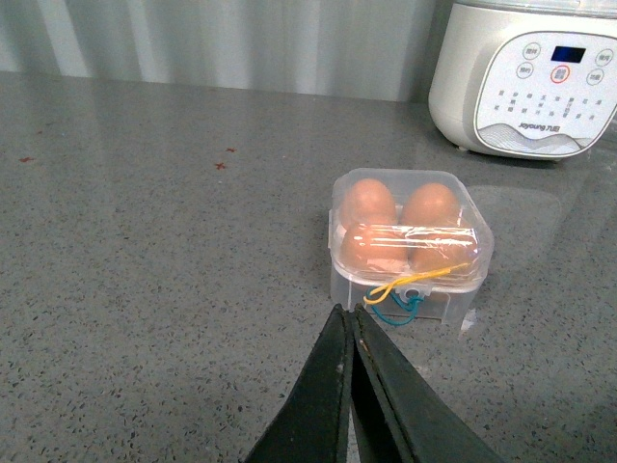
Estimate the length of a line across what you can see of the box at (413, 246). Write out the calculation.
True span ~ 9.8 cm
Edges: (329, 246), (493, 246)
Span in the image = 493 - 329 = 164 px
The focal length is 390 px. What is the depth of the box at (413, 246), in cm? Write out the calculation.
Distance = focal length * true span / span in the image = 390 * 9.8 / 164 = 23.3 cm
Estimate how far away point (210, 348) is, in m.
0.222
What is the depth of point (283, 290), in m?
0.267
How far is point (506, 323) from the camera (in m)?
0.255
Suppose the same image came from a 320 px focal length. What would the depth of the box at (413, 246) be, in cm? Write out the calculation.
Distance = focal length * true span / span in the image = 320 * 9.8 / 164 = 19.1 cm
